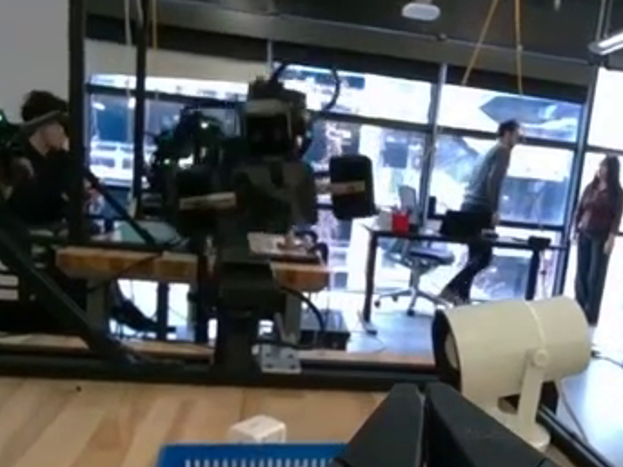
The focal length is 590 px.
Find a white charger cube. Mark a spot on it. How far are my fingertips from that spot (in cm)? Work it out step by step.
Where the fingertips would meet: at (433, 415), depth: about 10.9 cm
White charger cube: at (260, 429), depth: about 57.0 cm
Ahead = object depth - fingertip depth = 57.0 - 10.9 = 46.1 cm
Right of the fingertips: about -12.2 cm
Down from the fingertips: about 9.3 cm
Total distance = sqrt(ahead^2 + right^2 + down^2) = sqrt(46.1^2 + (-12.2)^2 + 9.3^2) = 48.6 cm
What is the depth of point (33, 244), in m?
1.759
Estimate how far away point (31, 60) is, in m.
3.269
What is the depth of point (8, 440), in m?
0.551
